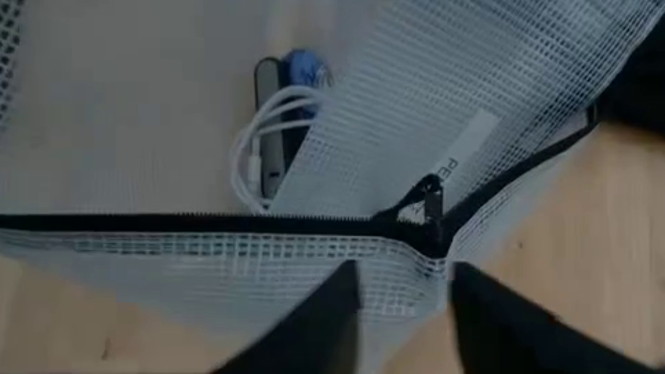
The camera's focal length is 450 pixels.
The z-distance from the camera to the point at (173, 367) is 12.3 inches.
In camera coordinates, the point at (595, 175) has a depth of 14.1 inches.
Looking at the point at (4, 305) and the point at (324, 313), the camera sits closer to the point at (324, 313).
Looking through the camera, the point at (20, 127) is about 13.0 inches away.
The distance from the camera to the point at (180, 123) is 13.4 inches.
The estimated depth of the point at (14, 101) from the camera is 13.1 inches.
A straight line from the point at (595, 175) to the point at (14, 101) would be 17.6 inches long.
